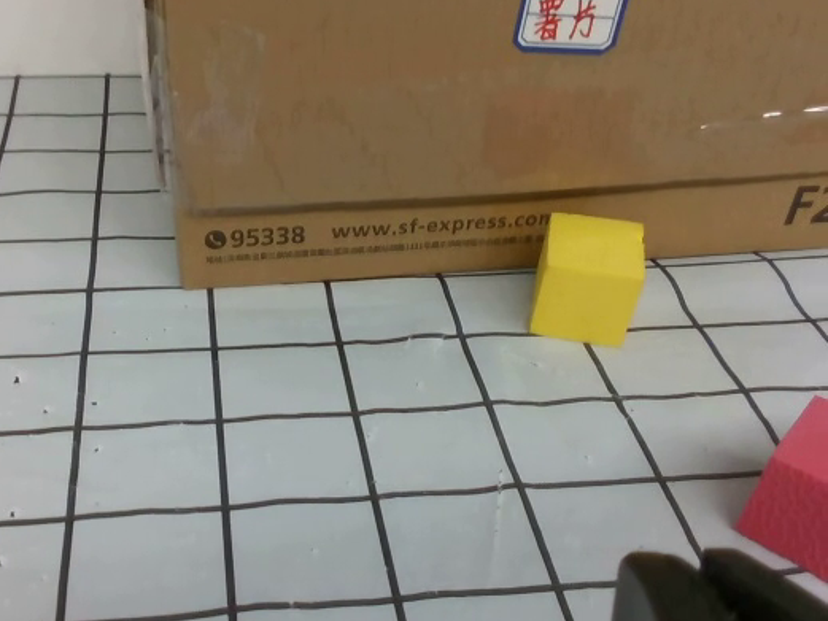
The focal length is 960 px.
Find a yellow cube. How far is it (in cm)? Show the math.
Pixel: (590, 283)
Opposite edges: (580, 340), (600, 219)
Apparent size = sqrt((600 - 580)**2 + (340 - 219)**2) = 123 px
Real size ~ 4.7 cm
Distance = focal length * real size / apparent size = 960 * 4.7 / 123 = 36.7 cm
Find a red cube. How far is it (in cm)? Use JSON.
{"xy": [784, 518], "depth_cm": 29.1}
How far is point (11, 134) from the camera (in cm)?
48.9
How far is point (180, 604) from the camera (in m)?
0.278
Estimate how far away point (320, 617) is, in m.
0.276
